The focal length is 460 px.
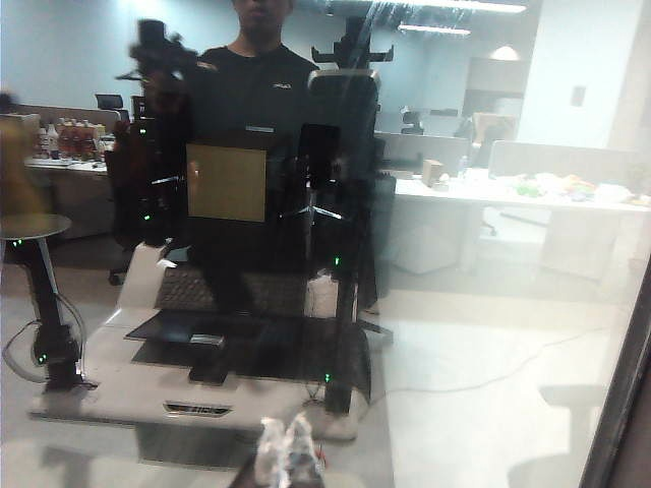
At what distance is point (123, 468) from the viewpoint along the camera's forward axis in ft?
2.873

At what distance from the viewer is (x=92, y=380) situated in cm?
106.5

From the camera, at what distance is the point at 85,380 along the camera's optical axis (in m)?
1.062

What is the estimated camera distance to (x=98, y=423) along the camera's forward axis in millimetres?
971

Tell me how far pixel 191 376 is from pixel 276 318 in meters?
0.291

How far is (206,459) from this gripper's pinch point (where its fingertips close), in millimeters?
929

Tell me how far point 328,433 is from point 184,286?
0.663 meters

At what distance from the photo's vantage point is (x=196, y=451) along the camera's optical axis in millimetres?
922

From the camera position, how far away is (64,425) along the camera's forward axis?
37.89 inches

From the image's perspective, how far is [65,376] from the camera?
1028mm

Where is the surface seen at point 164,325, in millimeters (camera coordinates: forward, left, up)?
(1235, 445, -222)

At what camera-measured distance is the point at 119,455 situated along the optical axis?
0.901 metres

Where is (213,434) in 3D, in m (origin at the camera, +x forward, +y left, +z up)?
(0.963, 0.245, -0.399)

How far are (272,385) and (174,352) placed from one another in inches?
10.98

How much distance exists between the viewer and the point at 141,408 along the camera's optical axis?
3.257 feet

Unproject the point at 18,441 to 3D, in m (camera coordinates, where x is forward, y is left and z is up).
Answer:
(0.912, 0.618, -0.395)

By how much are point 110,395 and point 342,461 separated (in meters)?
0.527

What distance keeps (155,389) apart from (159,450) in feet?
0.538

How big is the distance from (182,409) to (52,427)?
0.851 ft
